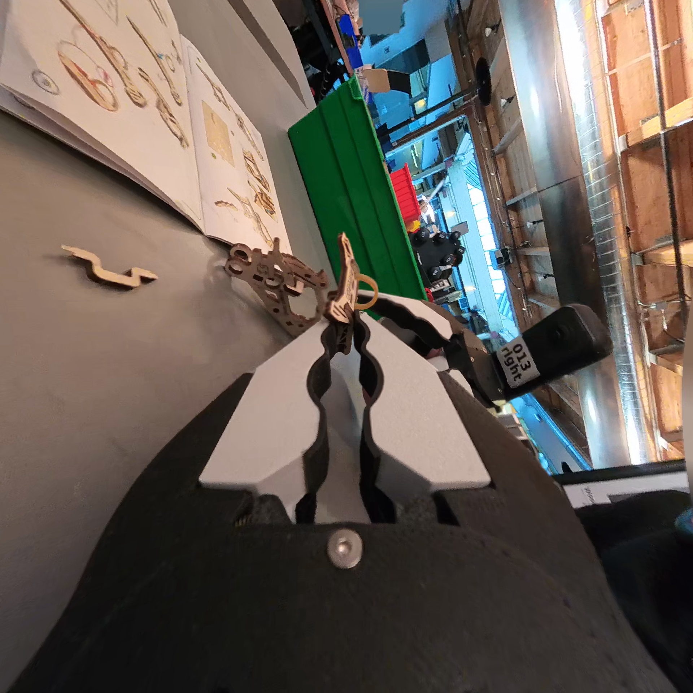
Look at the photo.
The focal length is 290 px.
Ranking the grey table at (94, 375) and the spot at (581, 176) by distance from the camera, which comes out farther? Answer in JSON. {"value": "spot at (581, 176)"}
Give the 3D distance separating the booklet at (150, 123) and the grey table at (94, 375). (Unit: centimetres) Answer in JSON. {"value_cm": 12.4}
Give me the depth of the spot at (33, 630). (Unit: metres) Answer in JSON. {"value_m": 0.070}
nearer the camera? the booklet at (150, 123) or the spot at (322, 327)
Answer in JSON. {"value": "spot at (322, 327)"}
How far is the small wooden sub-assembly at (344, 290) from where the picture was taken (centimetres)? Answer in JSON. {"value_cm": 13.6}
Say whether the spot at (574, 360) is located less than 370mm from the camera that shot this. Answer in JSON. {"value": true}
